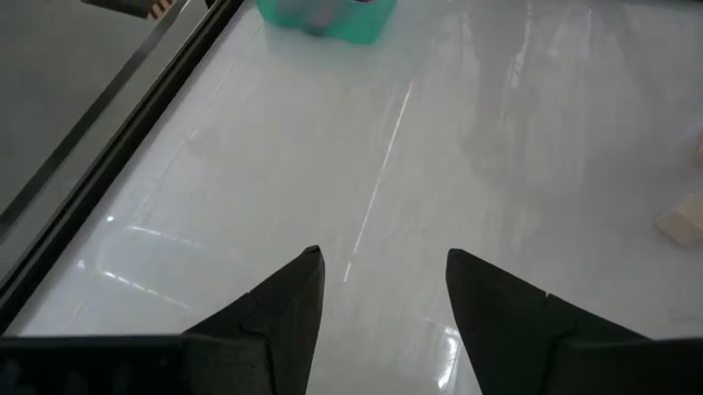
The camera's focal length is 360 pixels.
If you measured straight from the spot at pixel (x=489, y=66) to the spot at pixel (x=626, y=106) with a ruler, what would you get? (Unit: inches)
About 6.2 in.

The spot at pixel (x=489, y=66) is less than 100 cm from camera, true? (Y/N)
Y

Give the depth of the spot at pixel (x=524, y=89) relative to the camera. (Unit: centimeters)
The camera is 41.1 cm from the spot at pixel (x=524, y=89).

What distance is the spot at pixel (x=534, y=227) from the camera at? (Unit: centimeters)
The depth is 33.6 cm.

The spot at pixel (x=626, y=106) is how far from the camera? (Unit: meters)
0.393 m from the camera.

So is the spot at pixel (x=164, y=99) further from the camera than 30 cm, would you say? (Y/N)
Y

